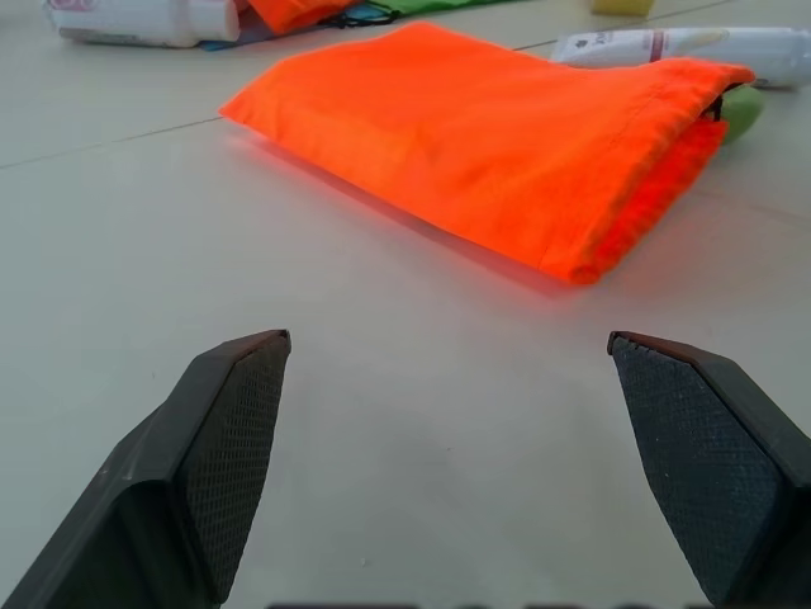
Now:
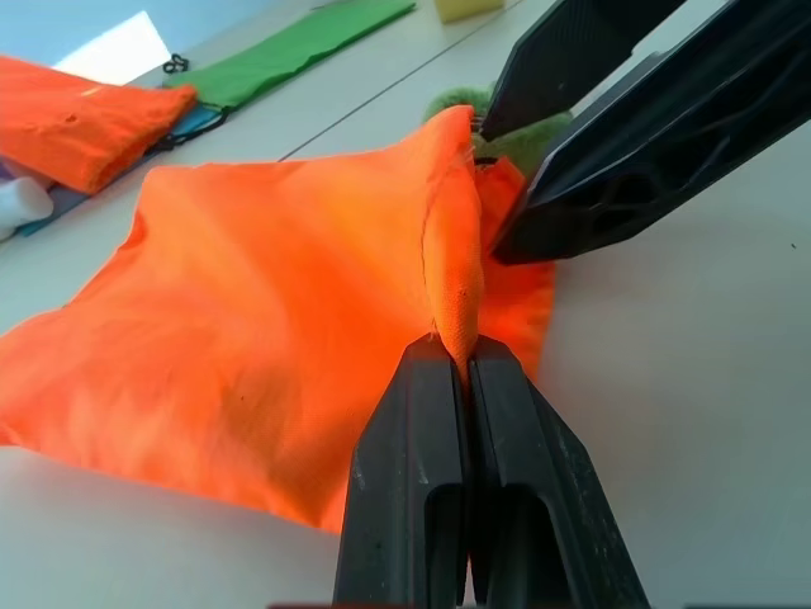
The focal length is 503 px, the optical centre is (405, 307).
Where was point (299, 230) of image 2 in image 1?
[534, 88]
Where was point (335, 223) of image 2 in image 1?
[564, 91]
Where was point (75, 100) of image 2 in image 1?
out of view
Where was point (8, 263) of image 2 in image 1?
[198, 64]
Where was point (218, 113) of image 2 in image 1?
[386, 14]
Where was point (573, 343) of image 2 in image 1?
[708, 208]
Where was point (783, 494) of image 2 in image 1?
out of view
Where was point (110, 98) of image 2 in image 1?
out of view
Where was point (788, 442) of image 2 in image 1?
out of view
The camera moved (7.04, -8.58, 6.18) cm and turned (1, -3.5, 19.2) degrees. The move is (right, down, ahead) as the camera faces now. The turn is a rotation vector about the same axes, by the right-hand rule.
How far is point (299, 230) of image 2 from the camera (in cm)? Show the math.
Match in image 1: (534, 88)
Lens distortion: small
Without the rotation = (534, 88) rotated by (-1, 3.5, -19.2) degrees = (487, 60)
Parallax in x = 487 - 299 = 188 px
Pixels from centre = 487 - 405 = 82 px
Depth = (focal length × move right - pixels from centre × move ahead) / parallax = (503 × 7.04 - 82 × 6.18) / 188 = (3541.12 - 506.76) / 188 = 3034.36 / 188 = 16.1 cm
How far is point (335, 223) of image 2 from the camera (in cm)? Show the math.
Match in image 1: (564, 91)
Lens distortion: small
Without the rotation = (564, 91) rotated by (-1, 3.5, -19.2) degrees = (517, 52)
Parallax in x = 517 - 335 = 182 px
Pixels from centre = 517 - 405 = 112 px
Depth = (focal length × move right - pixels from centre × move ahead) / parallax = (503 × 7.04 - 112 × 6.18) / 182 = (3541.12 - 692.16) / 182 = 2848.96 / 182 = 15.7 cm
